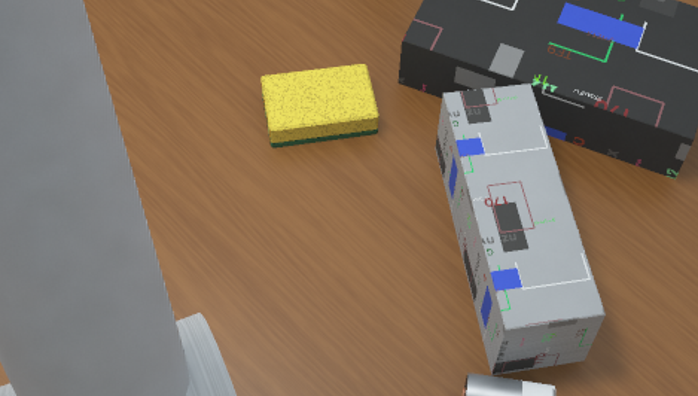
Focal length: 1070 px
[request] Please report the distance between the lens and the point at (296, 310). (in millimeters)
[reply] 796 mm
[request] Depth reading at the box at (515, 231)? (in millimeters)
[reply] 747 mm
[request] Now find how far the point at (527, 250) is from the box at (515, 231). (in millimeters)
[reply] 17 mm
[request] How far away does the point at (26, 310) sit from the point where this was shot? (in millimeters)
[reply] 465 mm
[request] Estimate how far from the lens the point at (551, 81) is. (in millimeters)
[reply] 845 mm
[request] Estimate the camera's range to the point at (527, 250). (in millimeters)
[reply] 739 mm
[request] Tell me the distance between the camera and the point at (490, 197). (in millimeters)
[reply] 762 mm
